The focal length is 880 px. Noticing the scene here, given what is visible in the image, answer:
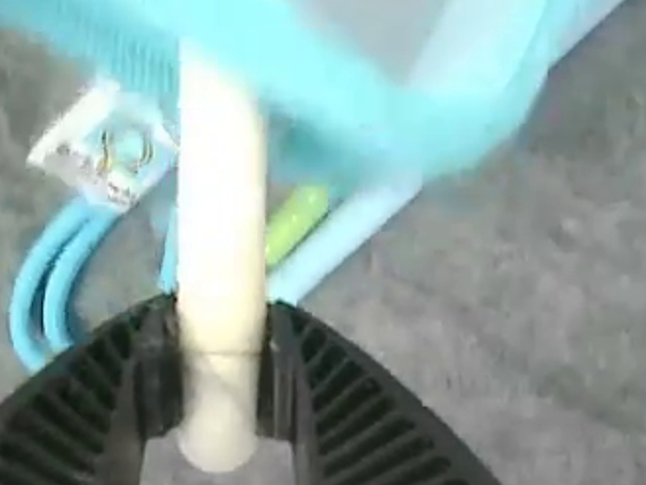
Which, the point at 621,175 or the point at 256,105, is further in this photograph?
the point at 621,175

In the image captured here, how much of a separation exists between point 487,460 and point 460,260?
6.1 centimetres

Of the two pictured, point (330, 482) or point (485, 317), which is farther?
point (485, 317)

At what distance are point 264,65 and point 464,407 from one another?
15.6 cm

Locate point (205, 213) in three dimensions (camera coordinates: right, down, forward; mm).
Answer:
(-16, -4, 122)

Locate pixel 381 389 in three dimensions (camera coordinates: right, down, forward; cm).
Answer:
(0.7, 1.8, 11.3)

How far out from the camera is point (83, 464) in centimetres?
9.7

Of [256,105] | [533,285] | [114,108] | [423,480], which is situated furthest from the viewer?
[533,285]

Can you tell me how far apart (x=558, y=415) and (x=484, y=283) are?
0.149 feet

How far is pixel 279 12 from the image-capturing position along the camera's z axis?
0.12 metres

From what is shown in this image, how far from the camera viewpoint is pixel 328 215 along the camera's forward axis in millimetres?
221

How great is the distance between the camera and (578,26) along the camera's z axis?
8.18 inches

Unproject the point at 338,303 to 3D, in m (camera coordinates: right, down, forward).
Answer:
(0.004, 0.016, 0.235)

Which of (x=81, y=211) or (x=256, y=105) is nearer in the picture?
(x=256, y=105)

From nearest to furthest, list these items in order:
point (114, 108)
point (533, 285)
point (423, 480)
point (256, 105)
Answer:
point (423, 480), point (256, 105), point (114, 108), point (533, 285)

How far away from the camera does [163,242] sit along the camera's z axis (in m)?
0.23

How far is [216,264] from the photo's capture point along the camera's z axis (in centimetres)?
12.4

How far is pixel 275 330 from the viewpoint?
127 millimetres

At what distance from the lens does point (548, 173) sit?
22.7 cm

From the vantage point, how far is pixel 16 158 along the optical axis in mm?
216

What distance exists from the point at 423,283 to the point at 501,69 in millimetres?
108

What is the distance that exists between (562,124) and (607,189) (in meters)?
0.02
